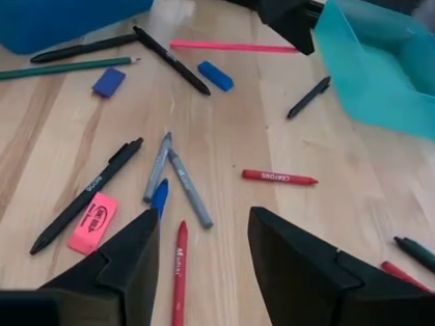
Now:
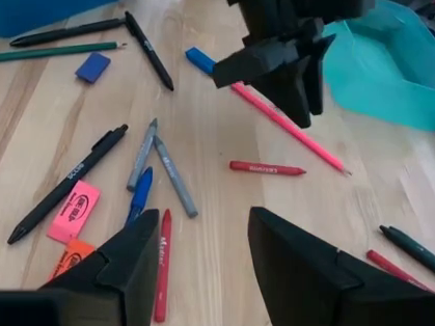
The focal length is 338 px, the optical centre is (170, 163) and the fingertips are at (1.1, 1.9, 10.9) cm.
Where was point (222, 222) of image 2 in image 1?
[237, 233]
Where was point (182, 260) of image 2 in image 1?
[198, 270]
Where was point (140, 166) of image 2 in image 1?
[156, 178]
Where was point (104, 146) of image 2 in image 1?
[120, 159]
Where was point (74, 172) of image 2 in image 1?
[92, 185]
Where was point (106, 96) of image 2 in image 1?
[122, 110]
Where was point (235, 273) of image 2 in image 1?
[250, 283]
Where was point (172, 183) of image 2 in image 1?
[188, 195]
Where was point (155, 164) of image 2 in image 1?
[170, 176]
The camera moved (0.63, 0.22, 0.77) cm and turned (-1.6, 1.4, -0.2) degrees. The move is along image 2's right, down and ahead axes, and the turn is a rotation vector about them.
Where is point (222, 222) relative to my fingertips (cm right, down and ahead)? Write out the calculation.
Same point in image 1: (237, 233)
Lens distortion: small
With the camera's turn undone = (237, 233) rotated by (1.6, -1.4, 0.2) degrees = (228, 223)
Shift in x = 228 - 222 = 6 px, too small to triangulate
Depth ~ 29.2 cm
Right of the camera = (x - centre x) * depth / focal length = (222 - 170) * 29.2 / 338 = 4.5 cm
Down from the camera = (y - centre y) * depth / focal length = (222 - 163) * 29.2 / 338 = 5.1 cm
Offset = (right, down, depth) - fingertips = (4.5, 5.1, 29.2) - (1.1, 1.9, 10.9) = (3.4, 3.2, 18.3) cm
Between the fingers? no
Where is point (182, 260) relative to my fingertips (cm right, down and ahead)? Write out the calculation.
Same point in image 1: (198, 270)
Lens distortion: small
With the camera's turn undone = (198, 270) rotated by (1.6, -1.4, 0.2) degrees = (189, 260)
Shift in x = 189 - 182 = 7 px, too small to triangulate
Depth ~ 26.1 cm
Right of the camera = (x - centre x) * depth / focal length = (182 - 170) * 26.1 / 338 = 0.9 cm
Down from the camera = (y - centre y) * depth / focal length = (260 - 163) * 26.1 / 338 = 7.5 cm
Offset = (right, down, depth) - fingertips = (0.9, 7.5, 26.1) - (1.1, 1.9, 10.9) = (-0.2, 5.6, 15.2) cm
Between the fingers? no
